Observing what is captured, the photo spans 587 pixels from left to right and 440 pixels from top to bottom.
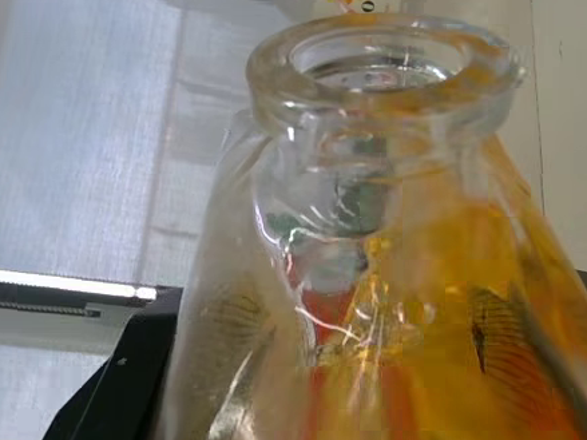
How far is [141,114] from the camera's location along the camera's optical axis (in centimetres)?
81.2

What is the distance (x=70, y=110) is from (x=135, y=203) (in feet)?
0.519

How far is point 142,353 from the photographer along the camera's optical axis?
0.069 m

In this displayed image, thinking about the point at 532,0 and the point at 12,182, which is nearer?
the point at 532,0

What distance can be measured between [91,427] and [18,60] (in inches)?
31.15

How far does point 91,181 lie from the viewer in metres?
0.761

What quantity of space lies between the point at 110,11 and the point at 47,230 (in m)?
0.340

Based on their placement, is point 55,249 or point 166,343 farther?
point 55,249

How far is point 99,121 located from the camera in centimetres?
78.5

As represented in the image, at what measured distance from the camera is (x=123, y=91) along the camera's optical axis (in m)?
0.806

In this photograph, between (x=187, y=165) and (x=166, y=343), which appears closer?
(x=166, y=343)

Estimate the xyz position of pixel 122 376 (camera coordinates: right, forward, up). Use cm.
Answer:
(-2.2, 6.7, -2.0)

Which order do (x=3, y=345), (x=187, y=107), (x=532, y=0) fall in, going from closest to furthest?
(x=532, y=0) < (x=3, y=345) < (x=187, y=107)

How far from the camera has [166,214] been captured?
0.779 metres

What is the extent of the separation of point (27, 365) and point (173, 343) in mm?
676

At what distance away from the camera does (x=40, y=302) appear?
66.4 cm

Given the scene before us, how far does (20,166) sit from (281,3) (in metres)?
0.431

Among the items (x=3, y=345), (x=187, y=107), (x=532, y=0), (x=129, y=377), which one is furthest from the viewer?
(x=187, y=107)

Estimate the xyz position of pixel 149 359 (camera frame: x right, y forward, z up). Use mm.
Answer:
(-19, 69, -18)

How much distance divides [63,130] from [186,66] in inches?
8.54

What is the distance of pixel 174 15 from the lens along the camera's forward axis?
86.5cm

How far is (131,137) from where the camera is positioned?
0.799 metres

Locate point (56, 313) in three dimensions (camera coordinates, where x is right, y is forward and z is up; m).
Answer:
(-0.299, 0.670, -0.119)
